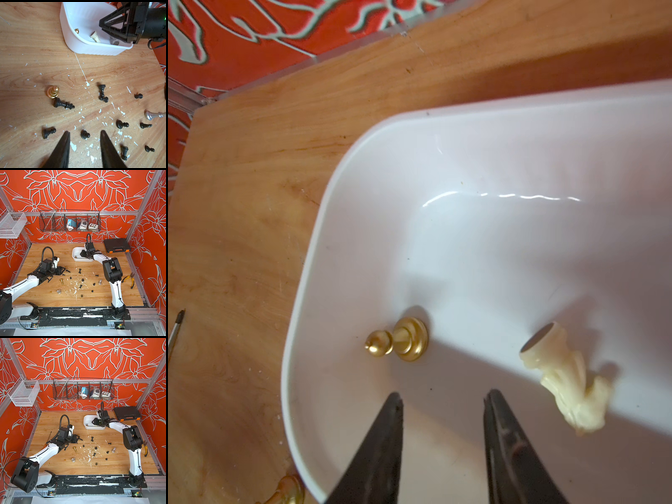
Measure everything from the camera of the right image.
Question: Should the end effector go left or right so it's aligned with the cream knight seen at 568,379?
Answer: right

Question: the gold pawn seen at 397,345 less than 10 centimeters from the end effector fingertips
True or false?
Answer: true

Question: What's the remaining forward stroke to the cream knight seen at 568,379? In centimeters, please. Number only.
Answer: 2.3

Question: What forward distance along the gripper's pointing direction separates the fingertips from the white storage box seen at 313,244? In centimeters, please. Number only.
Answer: 7.3

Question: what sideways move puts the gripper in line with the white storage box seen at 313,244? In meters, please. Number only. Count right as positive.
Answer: -0.072

